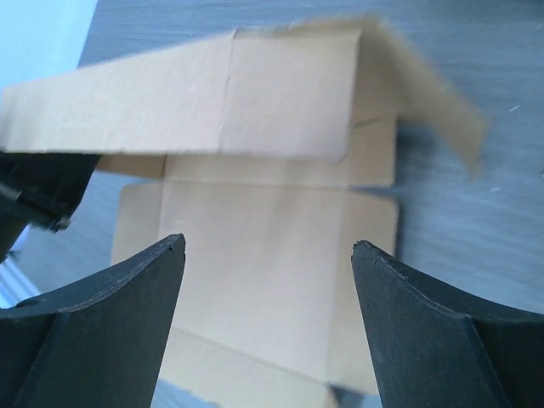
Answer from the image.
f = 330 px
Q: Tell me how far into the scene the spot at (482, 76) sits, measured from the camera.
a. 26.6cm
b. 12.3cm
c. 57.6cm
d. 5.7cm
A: a
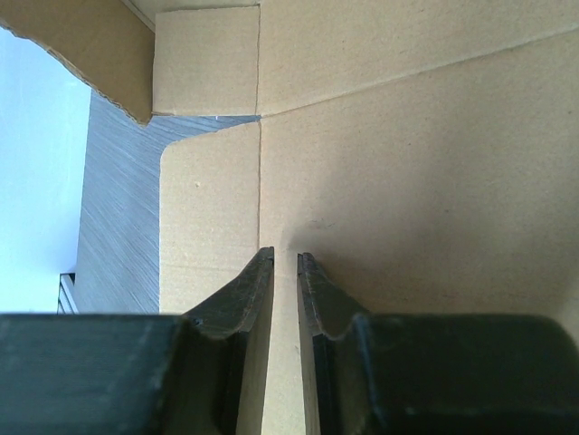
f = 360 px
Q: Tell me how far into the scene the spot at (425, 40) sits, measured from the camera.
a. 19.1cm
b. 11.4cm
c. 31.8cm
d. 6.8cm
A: b
